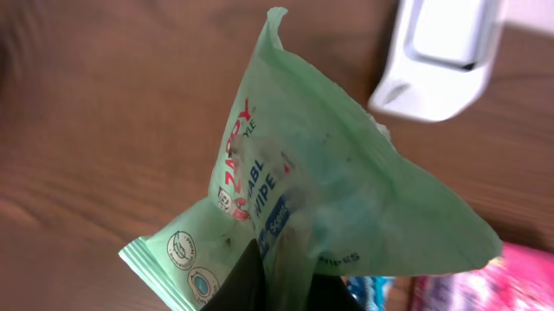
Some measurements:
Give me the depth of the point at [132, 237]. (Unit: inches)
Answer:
9.4
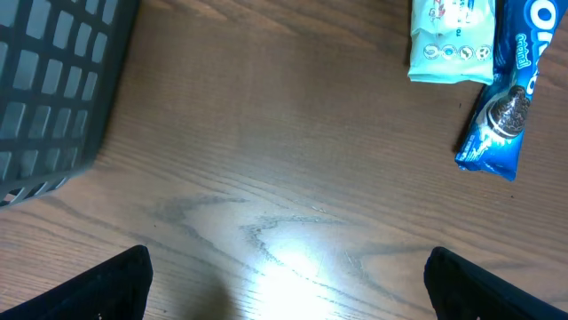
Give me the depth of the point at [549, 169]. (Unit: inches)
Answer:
11.7
